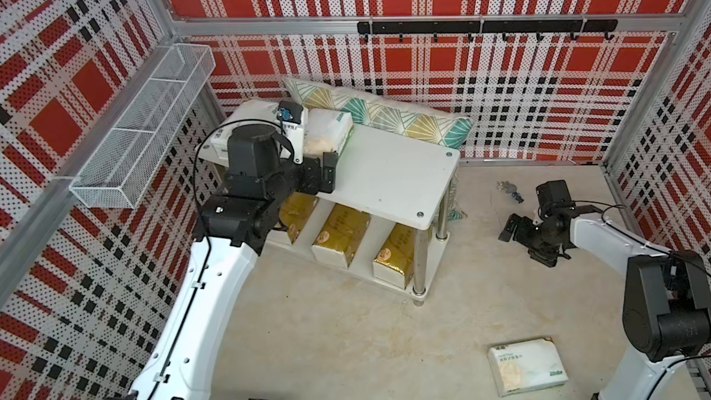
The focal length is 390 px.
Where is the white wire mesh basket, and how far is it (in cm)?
(116, 173), 69.7 cm
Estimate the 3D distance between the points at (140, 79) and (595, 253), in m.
0.94
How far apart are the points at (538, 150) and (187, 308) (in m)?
1.10
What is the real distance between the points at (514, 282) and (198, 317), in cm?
75.2
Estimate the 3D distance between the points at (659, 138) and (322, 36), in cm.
92.0
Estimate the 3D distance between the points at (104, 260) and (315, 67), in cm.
63.5
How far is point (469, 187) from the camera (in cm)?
116.7
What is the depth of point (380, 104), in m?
0.83
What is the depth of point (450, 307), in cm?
93.8
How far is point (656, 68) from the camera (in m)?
1.00
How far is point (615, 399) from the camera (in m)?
0.63
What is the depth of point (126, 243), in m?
0.79
